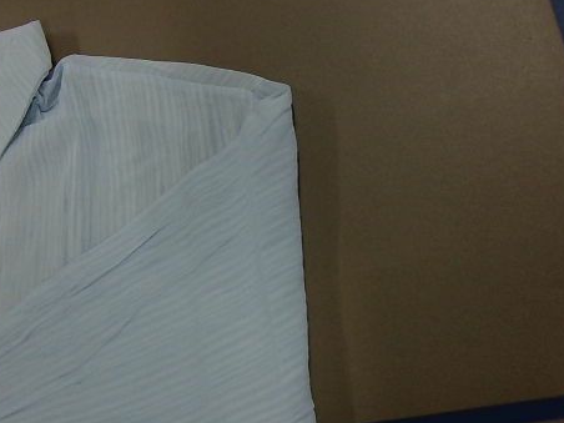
Can you see whether the surface at (543,111) or the surface at (58,247) is farther from the camera? Reply in plain English. Answer: When the surface at (543,111) and the surface at (58,247) are compared by camera distance, the farther is the surface at (58,247).
Please tell me the depth of the surface at (327,263) as seen from the camera. Measure in cm. Reply in plain English. Answer: The picture puts the surface at (327,263) at a depth of 32.0 cm.
From where this photo was taken, how far away is the surface at (31,406), in cm? Reply in plain English. Answer: The picture puts the surface at (31,406) at a depth of 35.7 cm.
